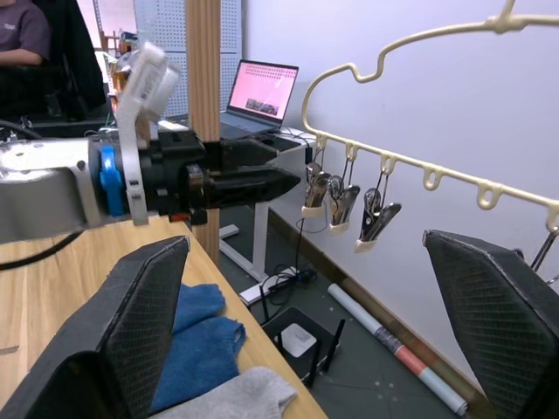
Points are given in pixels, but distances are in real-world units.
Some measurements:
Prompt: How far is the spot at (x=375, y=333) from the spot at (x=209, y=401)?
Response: 0.953m

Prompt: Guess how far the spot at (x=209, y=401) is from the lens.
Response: 0.332m

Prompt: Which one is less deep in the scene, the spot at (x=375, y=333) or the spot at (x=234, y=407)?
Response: The spot at (x=234, y=407)

